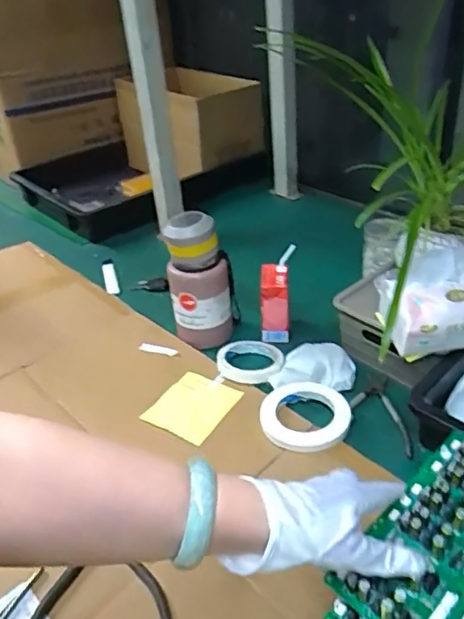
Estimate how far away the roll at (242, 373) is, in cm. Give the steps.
Endpoints: (216, 358), (283, 363)
Physical span ≈ 9.9 cm
Span in pixels = √((283 - 216)² + (363 - 358)²) = 67 px
Focal length ≈ 550 px
Depth = focal length × physical span / span in pixels = 550 × 9.9 / 67 = 81.3 cm
